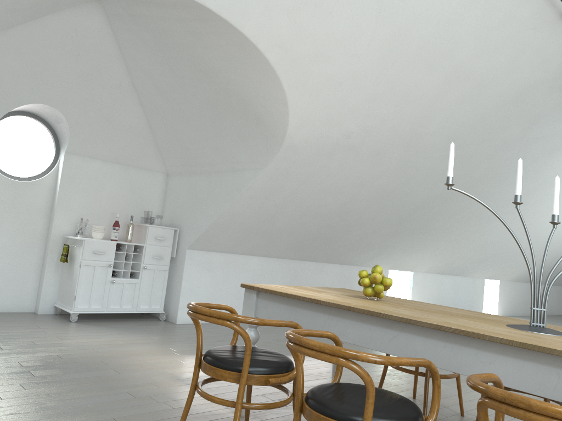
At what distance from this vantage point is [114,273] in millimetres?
5661

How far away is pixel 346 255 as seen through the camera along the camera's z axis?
7797 mm

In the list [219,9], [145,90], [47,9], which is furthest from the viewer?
[145,90]

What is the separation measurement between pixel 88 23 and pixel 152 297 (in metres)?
3.15

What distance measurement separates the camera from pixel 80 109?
17.6ft

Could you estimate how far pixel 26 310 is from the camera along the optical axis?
554 cm

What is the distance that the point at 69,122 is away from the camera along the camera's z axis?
5.42 m

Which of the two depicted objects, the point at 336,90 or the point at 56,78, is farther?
the point at 56,78

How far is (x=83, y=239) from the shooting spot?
5.36 metres

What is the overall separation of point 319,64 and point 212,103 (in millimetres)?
1309

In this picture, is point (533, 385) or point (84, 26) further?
point (84, 26)

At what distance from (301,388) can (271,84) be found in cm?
293

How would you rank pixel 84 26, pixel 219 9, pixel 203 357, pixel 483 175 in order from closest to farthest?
1. pixel 203 357
2. pixel 219 9
3. pixel 84 26
4. pixel 483 175

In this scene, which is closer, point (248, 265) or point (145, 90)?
point (145, 90)

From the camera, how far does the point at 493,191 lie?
7598 millimetres

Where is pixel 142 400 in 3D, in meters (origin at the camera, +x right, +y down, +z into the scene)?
(-0.87, 1.29, 3.05)

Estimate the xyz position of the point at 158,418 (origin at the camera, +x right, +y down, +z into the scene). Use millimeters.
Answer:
(-703, 1277, 2787)

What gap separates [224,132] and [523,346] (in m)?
3.97

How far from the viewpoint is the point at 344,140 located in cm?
521

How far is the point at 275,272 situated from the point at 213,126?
103 inches

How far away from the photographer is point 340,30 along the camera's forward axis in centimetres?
395

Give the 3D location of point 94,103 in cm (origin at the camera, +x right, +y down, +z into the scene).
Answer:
(-206, -102, 537)

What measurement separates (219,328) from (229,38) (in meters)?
3.59
